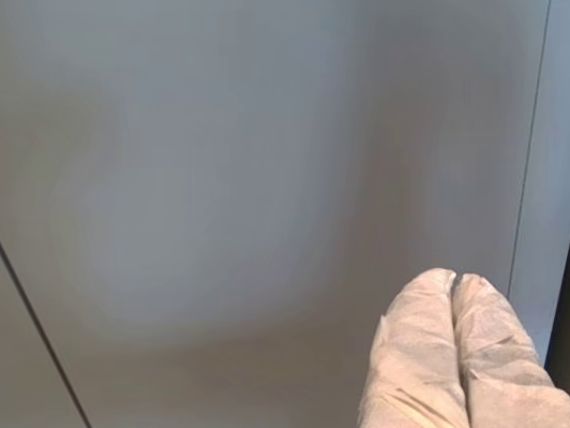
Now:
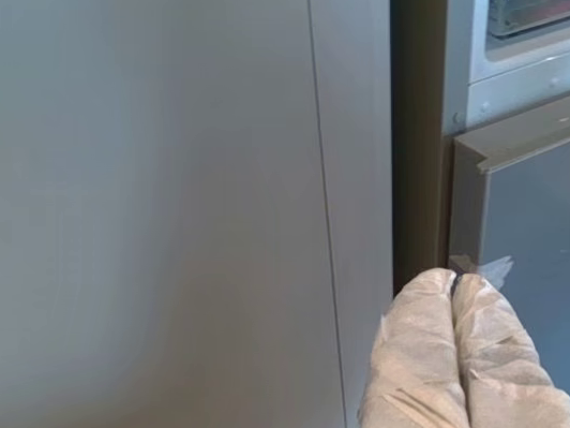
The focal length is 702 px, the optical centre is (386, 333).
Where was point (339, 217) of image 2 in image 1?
[536, 169]
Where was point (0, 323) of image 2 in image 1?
[249, 204]
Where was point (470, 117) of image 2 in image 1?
out of view
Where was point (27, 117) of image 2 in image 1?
[312, 31]
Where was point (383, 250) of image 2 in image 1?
[568, 210]
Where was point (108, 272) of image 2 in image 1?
[338, 179]
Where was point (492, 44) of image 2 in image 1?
out of view
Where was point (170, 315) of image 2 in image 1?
[376, 229]
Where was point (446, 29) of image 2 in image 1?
out of view
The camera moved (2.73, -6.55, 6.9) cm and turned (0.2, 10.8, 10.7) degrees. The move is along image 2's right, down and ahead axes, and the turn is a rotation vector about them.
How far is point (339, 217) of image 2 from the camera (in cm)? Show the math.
Same point in image 1: (536, 169)
Lens distortion: small
Without the rotation = (536, 169) rotated by (-0.2, -10.8, -10.7) degrees = (370, 162)
Parallax in y = 162 - 217 = -55 px
Pixels from centre = 162 - 333 = -171 px
Depth = (focal length * move down - pixels from centre * move ahead) / parallax = (702 * (-6.55) - (-171) * 6.9) / (-55) = (-4598.1 - (-1179.9)) / (-55) = -3418.2 / (-55) = 62.1 cm
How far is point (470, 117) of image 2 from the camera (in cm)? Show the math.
Same point in image 1: out of view, so can't triangulate
Depth by eye: about 60.8 cm
